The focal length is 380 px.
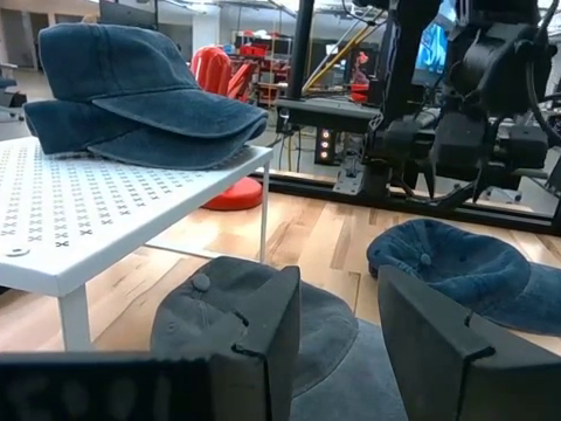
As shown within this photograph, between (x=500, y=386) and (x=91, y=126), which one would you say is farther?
(x=91, y=126)

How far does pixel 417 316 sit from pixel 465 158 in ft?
1.219

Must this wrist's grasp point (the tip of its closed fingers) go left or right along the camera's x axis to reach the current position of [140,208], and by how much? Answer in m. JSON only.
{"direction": "left", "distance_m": 0.105}

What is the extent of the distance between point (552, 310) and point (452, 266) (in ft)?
0.390

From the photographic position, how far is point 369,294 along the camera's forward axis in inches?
17.13

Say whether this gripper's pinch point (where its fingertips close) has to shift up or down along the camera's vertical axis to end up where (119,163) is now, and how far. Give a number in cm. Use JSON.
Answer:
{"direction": "up", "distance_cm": 6.1}

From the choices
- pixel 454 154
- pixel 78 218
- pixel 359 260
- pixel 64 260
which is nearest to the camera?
pixel 64 260

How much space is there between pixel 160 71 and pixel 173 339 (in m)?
0.230

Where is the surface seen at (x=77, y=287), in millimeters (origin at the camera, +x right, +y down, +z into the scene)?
(-92, 35, 177)

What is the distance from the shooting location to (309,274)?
1.563ft

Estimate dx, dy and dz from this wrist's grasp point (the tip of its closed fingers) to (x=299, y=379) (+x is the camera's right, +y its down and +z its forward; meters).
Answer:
(-0.004, 0.096, 0.149)

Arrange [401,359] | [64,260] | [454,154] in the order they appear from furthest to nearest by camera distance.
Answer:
1. [454,154]
2. [64,260]
3. [401,359]

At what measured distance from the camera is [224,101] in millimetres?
361

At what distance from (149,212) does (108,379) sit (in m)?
0.212

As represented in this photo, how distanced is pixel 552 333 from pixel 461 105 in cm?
26.3

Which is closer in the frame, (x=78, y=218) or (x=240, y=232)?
(x=78, y=218)

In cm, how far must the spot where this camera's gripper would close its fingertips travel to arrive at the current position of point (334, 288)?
34.7

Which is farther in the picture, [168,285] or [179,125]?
[168,285]

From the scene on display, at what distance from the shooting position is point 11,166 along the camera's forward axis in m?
0.305

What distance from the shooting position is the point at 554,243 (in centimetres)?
59.1

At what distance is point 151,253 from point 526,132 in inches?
19.13

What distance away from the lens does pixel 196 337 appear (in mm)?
267

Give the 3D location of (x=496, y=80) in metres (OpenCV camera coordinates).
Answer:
(0.197, -0.119, 0.333)

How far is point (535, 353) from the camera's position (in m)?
0.058

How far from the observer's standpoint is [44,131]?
0.328m

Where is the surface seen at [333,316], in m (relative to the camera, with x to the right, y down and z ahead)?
(0.044, 0.086, 0.305)

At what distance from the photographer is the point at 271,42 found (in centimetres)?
358.8
